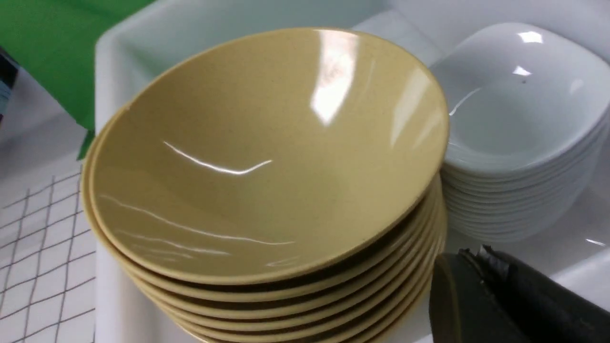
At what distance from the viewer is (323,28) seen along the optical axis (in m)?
0.315

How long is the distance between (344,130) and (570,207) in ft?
0.653

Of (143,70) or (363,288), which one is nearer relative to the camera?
(363,288)

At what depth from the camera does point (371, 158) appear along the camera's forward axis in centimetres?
29.8

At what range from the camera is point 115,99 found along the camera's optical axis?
0.420 metres

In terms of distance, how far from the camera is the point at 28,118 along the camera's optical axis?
80.1 centimetres

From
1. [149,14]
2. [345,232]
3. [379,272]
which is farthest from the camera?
[149,14]

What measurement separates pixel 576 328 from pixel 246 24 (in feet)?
1.794

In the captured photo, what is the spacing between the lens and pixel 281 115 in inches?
13.65

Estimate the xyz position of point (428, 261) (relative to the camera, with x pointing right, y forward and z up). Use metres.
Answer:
(0.068, 0.241, -0.047)

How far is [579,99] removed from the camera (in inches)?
10.52

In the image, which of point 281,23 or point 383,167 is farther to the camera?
point 281,23

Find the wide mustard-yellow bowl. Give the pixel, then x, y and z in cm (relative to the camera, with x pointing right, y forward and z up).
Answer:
(267, 156), at (-3.2, 34.8, 1.6)

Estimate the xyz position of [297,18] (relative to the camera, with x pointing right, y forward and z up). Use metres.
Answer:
(-0.013, 0.577, 0.212)

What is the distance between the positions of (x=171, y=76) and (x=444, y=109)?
203mm

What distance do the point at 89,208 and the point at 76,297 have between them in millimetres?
310

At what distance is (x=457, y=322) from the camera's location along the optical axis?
9.0 centimetres

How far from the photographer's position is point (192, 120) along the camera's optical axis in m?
0.333
